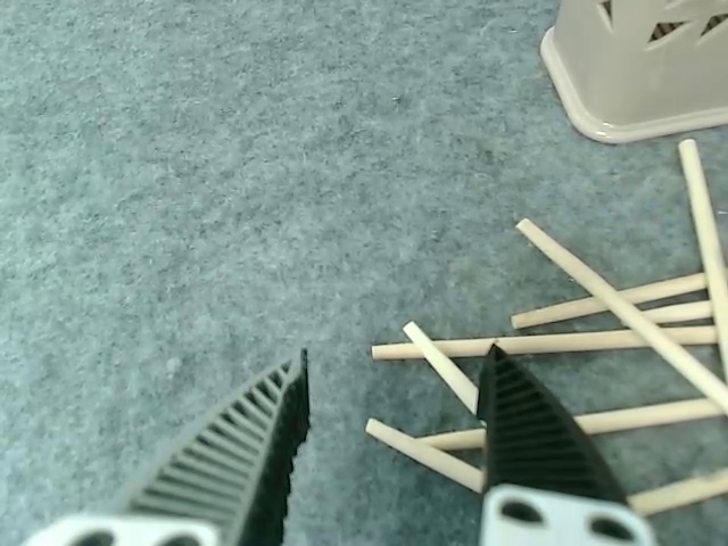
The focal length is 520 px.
Tell me the distance from the camera to point column 205, row 350. Give it in millimeters. A rough figure will do. Don't use digits.
Answer:
one hundred sixty millimetres
From the camera, how far is point column 178, row 378 in millimeters? A rough figure will do. Don't use digits.
Answer:
one hundred fifty-eight millimetres
In this image, is point column 30, row 493 over 100 millimetres away from the camera? True or false?
Answer:
true
When you look at this photo, can you tell me which of the two, point column 470, row 65 or point column 625, row 100, is positioned farther away from the camera that took it?
Answer:
point column 470, row 65
Estimate the camera's range to point column 172, row 266. Give it in millimeters. A rough figure will do. Don't use digits.
Answer:
one hundred seventy-one millimetres
is the camera less than 280 millimetres away from point column 523, row 349
True or false?
Answer:
true
